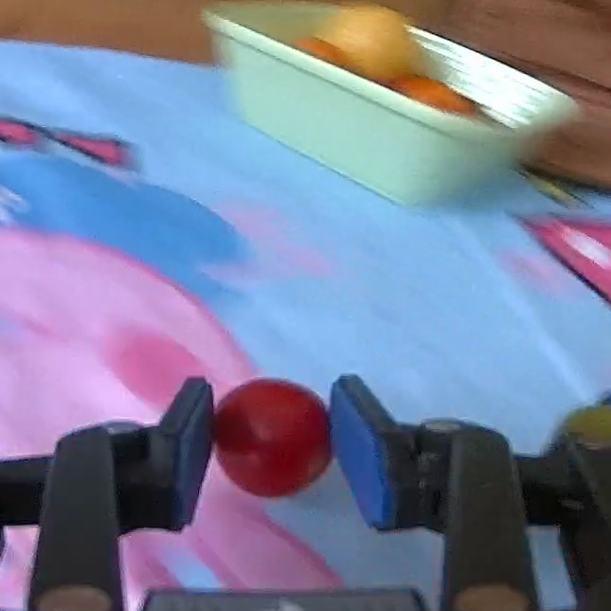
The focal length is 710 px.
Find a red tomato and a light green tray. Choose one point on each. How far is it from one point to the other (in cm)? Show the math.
Red tomato: pixel (273, 445), depth ≈ 14.9 cm
Light green tray: pixel (415, 154), depth ≈ 31.5 cm
Difference in the image plane ≈ 10.2 cm
Depth difference = 31.5 − 14.9 = 16.6 cm
Distance = √(difference in the image plane² + depth difference²) = √(10.2² + 16.6²) = 19.5 cm
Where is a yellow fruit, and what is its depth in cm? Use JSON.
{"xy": [372, 39], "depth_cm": 41.0}
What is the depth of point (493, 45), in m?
0.522
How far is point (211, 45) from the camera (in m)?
0.480
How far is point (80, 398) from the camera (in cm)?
18.9
